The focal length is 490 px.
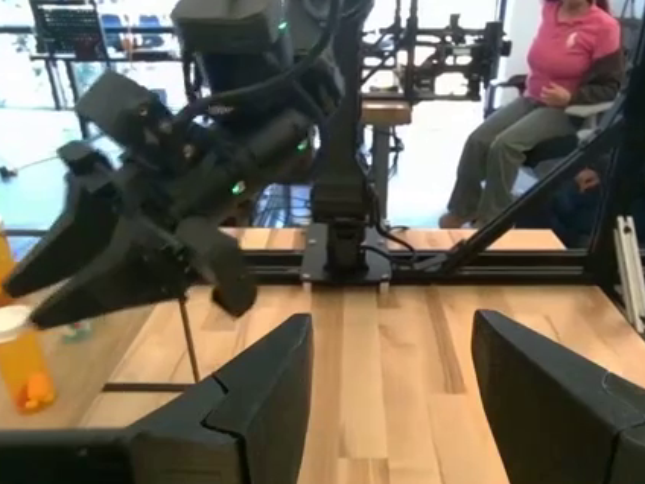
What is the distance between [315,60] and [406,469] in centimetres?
34.6

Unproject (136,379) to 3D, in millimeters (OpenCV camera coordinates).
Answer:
(-201, 149, 541)

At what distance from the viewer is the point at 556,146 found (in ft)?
7.412

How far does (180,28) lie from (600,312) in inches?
24.10

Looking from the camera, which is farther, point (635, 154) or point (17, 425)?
point (635, 154)

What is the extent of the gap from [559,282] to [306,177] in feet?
1.621

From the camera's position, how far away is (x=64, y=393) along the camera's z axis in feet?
1.034

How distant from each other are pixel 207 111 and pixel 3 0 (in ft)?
14.919

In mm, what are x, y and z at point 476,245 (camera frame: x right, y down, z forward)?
(218, 5, 682)

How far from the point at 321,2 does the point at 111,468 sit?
46.3 centimetres

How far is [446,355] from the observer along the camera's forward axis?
0.565 meters

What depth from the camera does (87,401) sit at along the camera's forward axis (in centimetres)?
31.4

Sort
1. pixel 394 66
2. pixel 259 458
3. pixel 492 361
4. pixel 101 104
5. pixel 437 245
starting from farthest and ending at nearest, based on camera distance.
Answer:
1. pixel 394 66
2. pixel 437 245
3. pixel 101 104
4. pixel 492 361
5. pixel 259 458

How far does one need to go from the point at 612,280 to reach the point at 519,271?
0.131 m

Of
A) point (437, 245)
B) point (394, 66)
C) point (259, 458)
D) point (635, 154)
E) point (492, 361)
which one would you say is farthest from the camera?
point (394, 66)

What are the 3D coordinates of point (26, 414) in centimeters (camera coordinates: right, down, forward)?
(-17.6, 10.3, 29.8)

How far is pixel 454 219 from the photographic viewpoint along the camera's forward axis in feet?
8.646

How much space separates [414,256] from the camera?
739mm

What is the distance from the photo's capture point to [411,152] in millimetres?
3711

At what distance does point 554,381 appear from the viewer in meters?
0.070

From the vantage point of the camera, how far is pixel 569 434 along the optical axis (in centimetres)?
6.6

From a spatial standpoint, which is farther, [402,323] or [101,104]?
[402,323]

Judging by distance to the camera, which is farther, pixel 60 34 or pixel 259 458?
pixel 60 34
